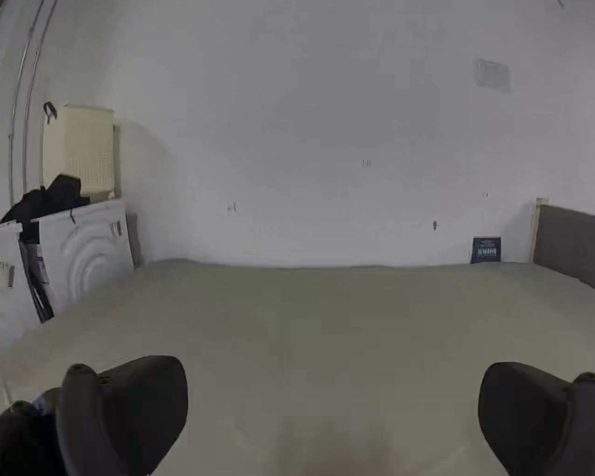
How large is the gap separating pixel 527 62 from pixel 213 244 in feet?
6.551

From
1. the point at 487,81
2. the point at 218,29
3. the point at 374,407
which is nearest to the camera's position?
the point at 374,407

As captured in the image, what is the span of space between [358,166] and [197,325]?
912 millimetres

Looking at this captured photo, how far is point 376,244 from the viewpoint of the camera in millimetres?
1200

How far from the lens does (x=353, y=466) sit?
0.284 meters

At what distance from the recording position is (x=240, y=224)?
1.280 m

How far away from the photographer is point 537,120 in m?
0.912

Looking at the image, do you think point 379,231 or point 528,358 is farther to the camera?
point 379,231

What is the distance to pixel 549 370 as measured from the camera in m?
0.349

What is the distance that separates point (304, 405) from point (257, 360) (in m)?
0.166

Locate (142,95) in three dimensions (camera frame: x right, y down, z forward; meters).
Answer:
(-0.911, -0.796, 1.208)

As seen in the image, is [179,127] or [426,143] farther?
[179,127]

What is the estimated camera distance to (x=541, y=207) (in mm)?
930

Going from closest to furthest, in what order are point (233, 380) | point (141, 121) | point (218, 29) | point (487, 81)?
point (233, 380)
point (487, 81)
point (218, 29)
point (141, 121)

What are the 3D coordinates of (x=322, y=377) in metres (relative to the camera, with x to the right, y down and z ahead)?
(0.043, 0.283, 0.485)

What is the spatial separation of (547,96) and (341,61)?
1.189m

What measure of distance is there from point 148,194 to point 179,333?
3.233 ft

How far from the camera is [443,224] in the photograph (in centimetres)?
113.3

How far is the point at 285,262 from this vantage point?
1.282m

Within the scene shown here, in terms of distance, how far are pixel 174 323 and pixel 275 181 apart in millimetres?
764

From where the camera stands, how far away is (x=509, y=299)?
0.689 meters

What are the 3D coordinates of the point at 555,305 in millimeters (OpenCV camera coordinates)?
(842, 230, 565)
